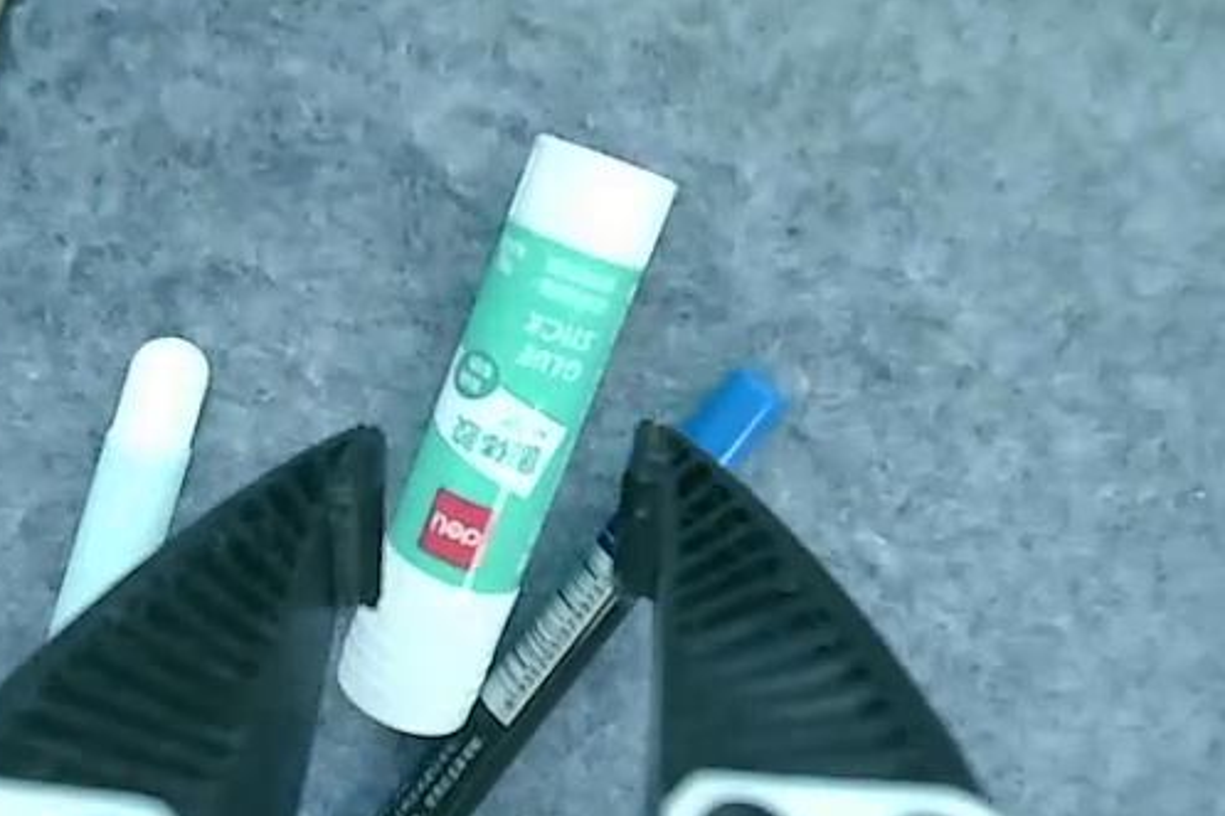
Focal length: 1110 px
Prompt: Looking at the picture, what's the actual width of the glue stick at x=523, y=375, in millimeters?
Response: 19mm

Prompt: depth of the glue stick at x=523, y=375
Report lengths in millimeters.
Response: 143mm

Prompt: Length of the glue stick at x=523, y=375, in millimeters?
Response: 81mm

